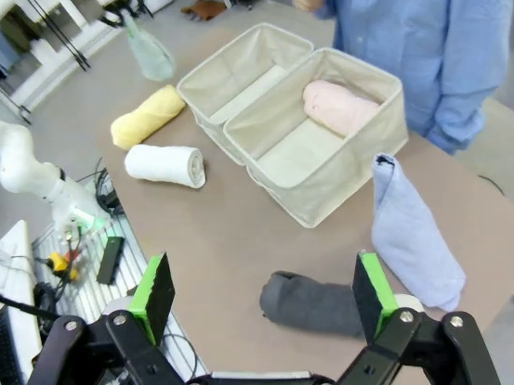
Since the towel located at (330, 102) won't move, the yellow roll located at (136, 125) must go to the right in the image to meet it.
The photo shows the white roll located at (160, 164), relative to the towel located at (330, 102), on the left.
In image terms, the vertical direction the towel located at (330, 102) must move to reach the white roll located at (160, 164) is down.
